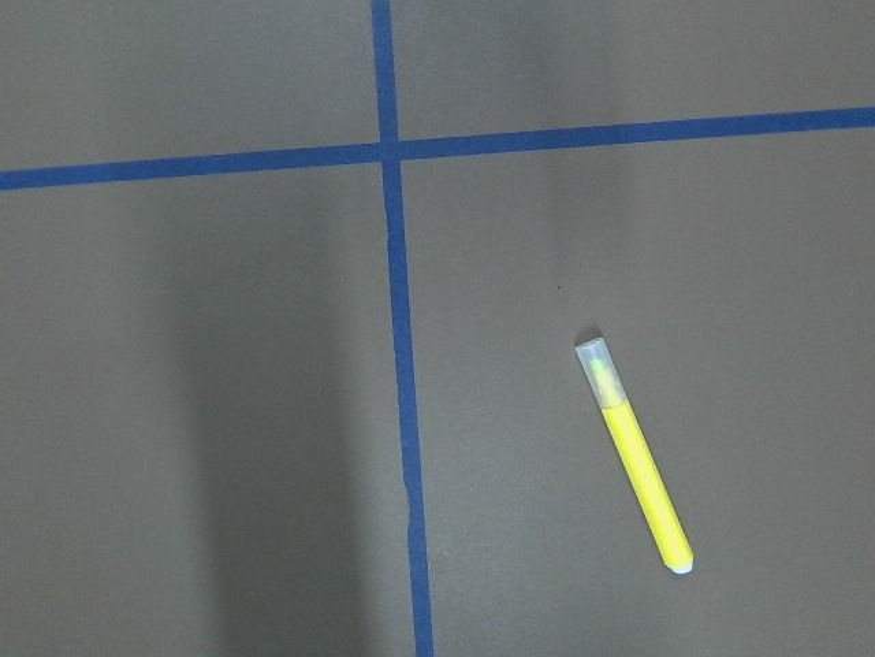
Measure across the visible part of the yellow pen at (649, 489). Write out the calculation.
Real size ≈ 13.9 cm
Endpoints: (588, 342), (684, 572)
Size in the image = √((684 − 588)² + (572 − 342)²) = 249 px
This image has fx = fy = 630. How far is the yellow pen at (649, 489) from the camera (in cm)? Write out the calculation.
Distance = focal length × real size / size in the image = 630 × 13.9 / 249 = 35.2 cm
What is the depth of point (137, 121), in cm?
34.2
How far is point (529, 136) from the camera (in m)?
0.34
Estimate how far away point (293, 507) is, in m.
0.36
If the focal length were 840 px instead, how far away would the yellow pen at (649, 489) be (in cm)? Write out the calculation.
Distance = focal length × real size / size in the image = 840 × 13.9 / 249 = 46.9 cm
